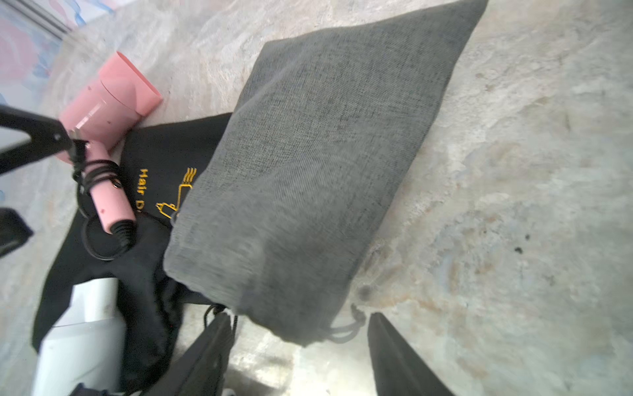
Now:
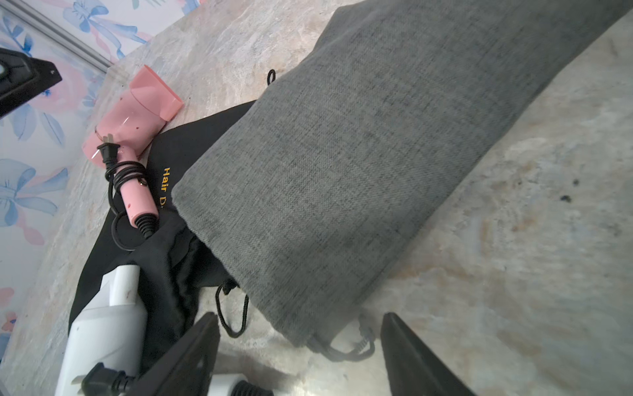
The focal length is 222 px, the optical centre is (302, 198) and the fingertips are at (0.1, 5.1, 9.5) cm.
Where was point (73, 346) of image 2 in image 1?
[47, 365]
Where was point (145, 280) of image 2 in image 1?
[124, 292]
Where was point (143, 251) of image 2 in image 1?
[123, 265]
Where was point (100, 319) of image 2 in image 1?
[76, 337]
